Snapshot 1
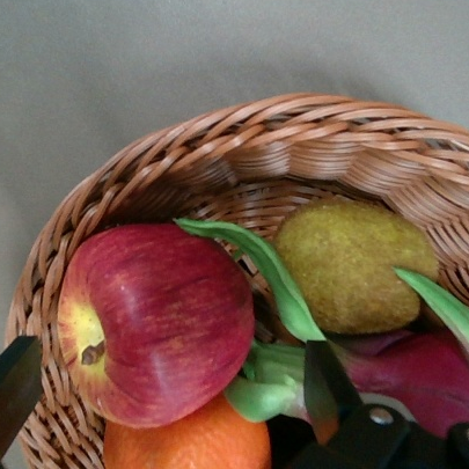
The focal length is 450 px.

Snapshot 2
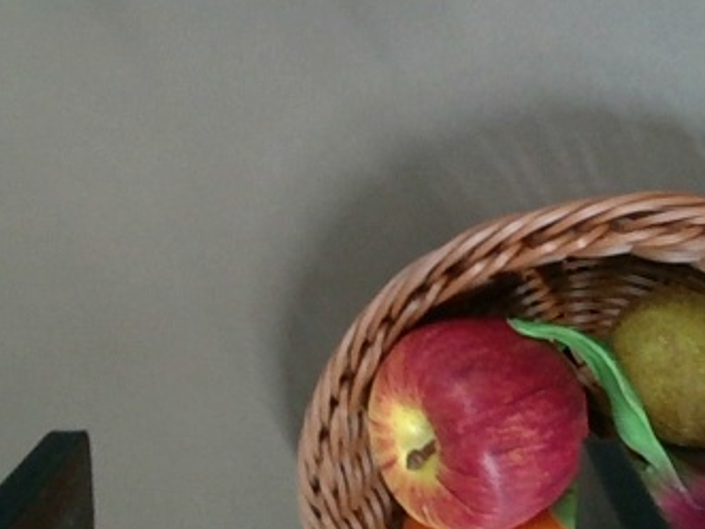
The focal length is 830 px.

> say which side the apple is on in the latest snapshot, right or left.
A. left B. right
B.
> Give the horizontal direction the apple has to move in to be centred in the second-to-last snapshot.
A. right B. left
A.
